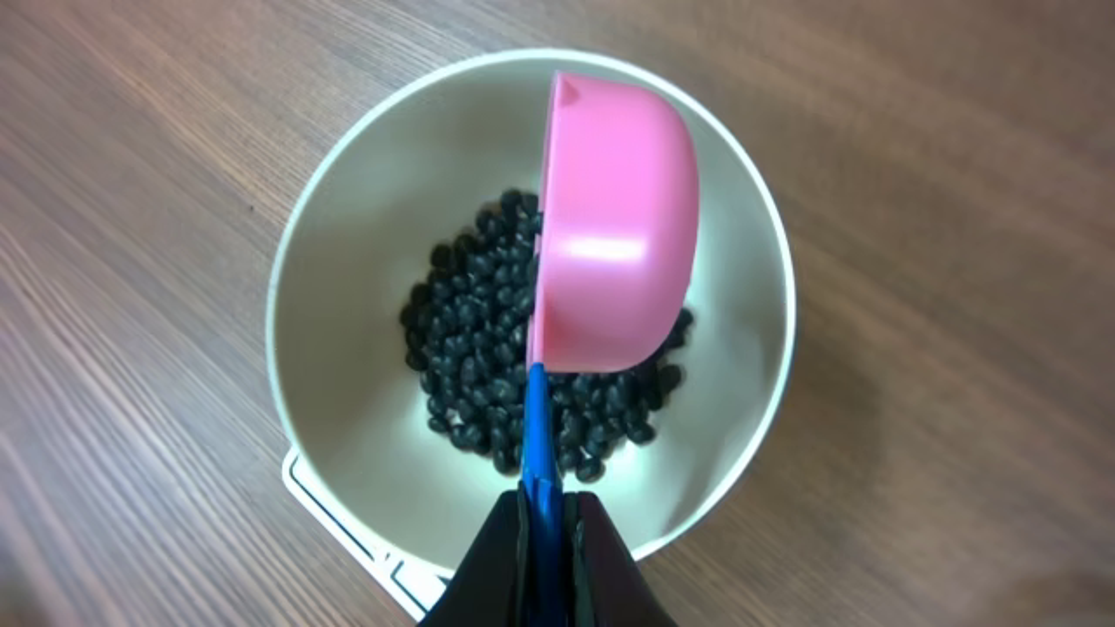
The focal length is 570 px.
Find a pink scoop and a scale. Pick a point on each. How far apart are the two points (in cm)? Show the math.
Pink scoop: pixel (621, 194), depth ~ 11.1 cm
Scale: pixel (408, 580), depth ~ 25.4 cm
Difference in the image plane ~ 16.4 cm
Depth difference = 25.4 - 11.1 = 14.3 cm
Distance = sqrt(difference in the image plane**2 + depth difference**2) = sqrt(16.4**2 + 14.3**2) = 21.8 cm
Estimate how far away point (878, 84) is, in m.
0.260
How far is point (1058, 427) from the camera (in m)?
0.223
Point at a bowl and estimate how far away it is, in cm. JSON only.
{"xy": [443, 147], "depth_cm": 21.9}
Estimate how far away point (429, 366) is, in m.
0.238
